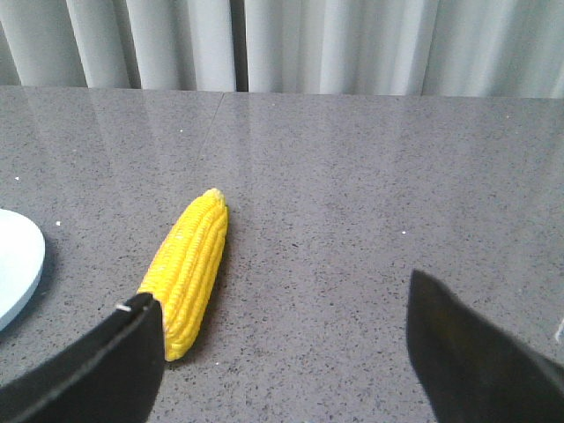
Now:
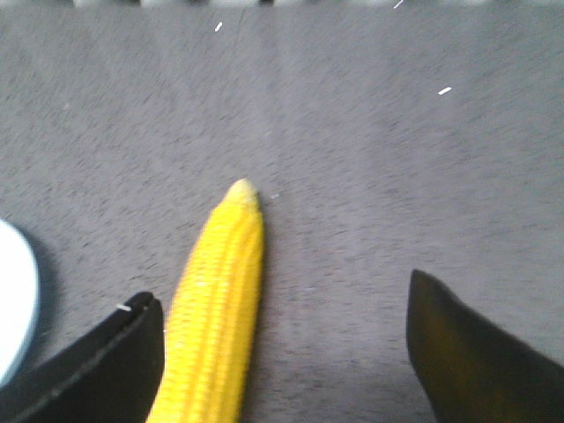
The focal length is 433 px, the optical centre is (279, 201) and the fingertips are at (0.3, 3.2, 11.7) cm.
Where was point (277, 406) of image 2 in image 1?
[231, 333]
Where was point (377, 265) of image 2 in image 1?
[316, 248]
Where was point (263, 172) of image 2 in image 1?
[231, 192]
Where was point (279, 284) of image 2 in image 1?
[239, 259]
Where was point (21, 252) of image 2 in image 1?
[34, 235]
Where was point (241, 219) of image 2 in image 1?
[212, 205]
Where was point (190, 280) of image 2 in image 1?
[171, 237]
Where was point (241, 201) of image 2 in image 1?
[213, 196]
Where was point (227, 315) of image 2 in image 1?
[197, 256]
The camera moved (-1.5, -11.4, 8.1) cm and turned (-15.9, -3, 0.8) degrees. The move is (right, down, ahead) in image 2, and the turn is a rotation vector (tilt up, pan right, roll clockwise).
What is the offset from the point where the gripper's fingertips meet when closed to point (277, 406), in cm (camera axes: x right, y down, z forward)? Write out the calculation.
In image 1: (231, 333)
Lens distortion: small
With the camera's turn undone = (231, 333) rotated by (15.9, 3, -0.8) degrees = (256, 209)
Shift in y = 209 - 406 = -197 px
Pixels from centre = 209 - 201 = 8 px
Depth = (focal length × move down - pixels from centre × move ahead) / shift = (433 × (-11.4) - 8 × 8.1) / (-197) = (-4936.2 - 64.8) / (-197) = -5001 / (-197) = 25.4 cm
Right of the camera = (x - centre x) × depth / focal length = (277 - 279) × 25.4 / 433 = -0.1 cm
Down from the camera = (y - centre y) × depth / focal length = (406 - 201) × 25.4 / 433 = 12.0 cm
From the fingertips = (right, down, depth) - fingertips = (-0.1, 12.0, 25.4) - (0.3, 3.2, 11.7) = (-0.4, 8.8, 13.7) cm
Would closing now pinch that exact spot? no
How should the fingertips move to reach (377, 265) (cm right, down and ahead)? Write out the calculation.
In image 1: (316, 248)
Lens distortion: small
With the camera's turn undone = (316, 248) rotated by (15.9, 3, -0.8) degrees = (339, 126)
Shift in y = 126 - 265 = -139 px
Pixels from centre = 126 - 201 = -75 px
Depth = (focal length × move down - pixels from centre × move ahead) / shift = (433 × (-11.4) - (-75) × 8.1) / (-139) = (-4936.2 - (-607.5)) / (-139) = -4328.7 / (-139) = 31.1 cm
Right of the camera = (x - centre x) × depth / focal length = (377 - 279) × 31.1 / 433 = 7.0 cm
Down from the camera = (y - centre y) × depth / focal length = (265 - 201) × 31.1 / 433 = 4.6 cm
From the fingertips = (right, down, depth) - fingertips = (7.0, 4.6, 31.1) - (0.3, 3.2, 11.7) = (6.7, 1.4, 19.4) cm
Would closing now pinch that exact spot? no
